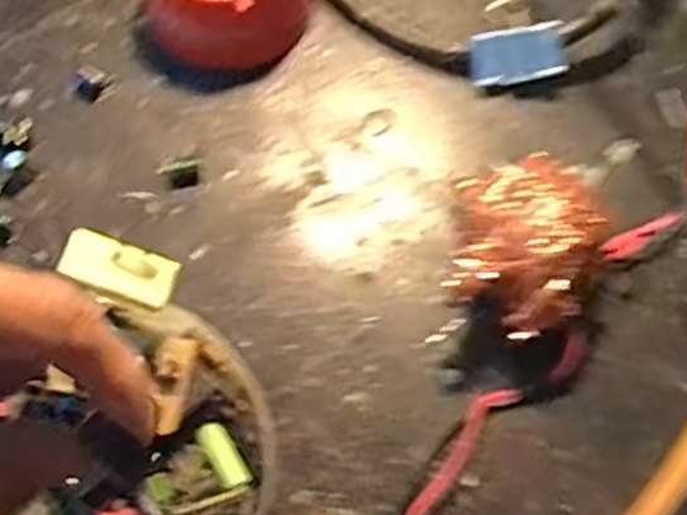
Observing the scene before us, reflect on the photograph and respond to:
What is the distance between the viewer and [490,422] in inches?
14.71

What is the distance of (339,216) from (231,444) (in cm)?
12.3

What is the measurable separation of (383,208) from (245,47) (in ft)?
0.38

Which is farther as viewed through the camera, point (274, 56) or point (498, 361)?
point (274, 56)

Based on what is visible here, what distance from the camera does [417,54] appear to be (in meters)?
0.46

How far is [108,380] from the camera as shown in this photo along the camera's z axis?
0.22 m

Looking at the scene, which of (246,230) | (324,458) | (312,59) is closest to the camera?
(324,458)

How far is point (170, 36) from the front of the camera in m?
0.46

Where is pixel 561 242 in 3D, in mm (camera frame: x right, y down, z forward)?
(90, -6, 360)

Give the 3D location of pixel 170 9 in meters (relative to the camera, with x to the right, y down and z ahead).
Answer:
(-0.092, -0.131, 0.462)

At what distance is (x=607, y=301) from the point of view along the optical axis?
0.40 m

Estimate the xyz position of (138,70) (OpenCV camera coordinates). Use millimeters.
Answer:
(-107, -97, 454)

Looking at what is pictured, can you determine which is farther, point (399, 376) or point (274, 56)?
point (274, 56)

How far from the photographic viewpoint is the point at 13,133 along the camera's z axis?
0.42 meters

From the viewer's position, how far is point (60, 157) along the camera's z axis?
428mm

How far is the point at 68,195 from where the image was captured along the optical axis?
0.42 m

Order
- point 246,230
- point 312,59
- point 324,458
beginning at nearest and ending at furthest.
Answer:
point 324,458
point 246,230
point 312,59

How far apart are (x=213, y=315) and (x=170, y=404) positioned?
5.9 cm

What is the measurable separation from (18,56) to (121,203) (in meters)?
0.11

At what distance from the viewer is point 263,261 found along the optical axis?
410mm

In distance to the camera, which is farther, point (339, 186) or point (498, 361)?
point (339, 186)

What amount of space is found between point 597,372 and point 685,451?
0.321ft

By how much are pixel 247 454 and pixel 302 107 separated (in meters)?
0.18
